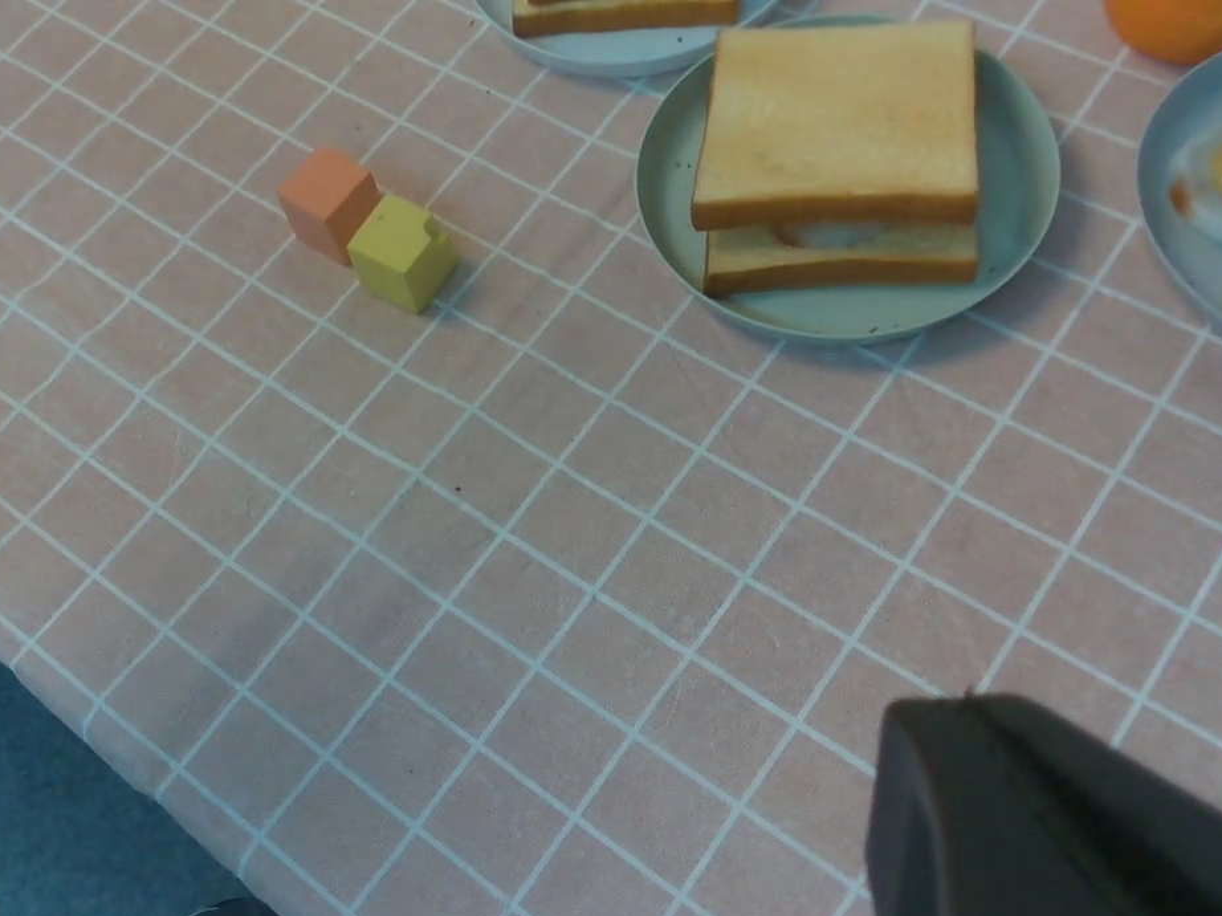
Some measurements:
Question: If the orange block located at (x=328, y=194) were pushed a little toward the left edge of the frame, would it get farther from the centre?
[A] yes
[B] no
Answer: [A]

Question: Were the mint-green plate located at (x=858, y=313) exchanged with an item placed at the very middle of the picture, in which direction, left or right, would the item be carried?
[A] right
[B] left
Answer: [A]

